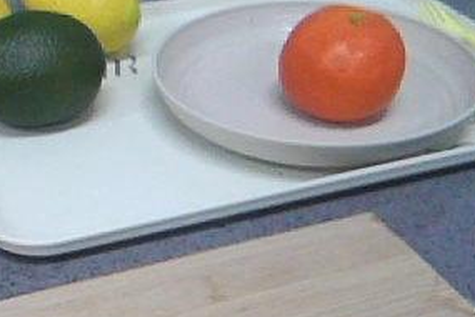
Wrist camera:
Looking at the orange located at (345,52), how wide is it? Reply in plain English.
Close to 7.0 centimeters.
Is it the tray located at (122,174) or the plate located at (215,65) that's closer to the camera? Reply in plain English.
That's the tray.
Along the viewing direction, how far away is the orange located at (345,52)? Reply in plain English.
About 45.8 centimeters from the camera.
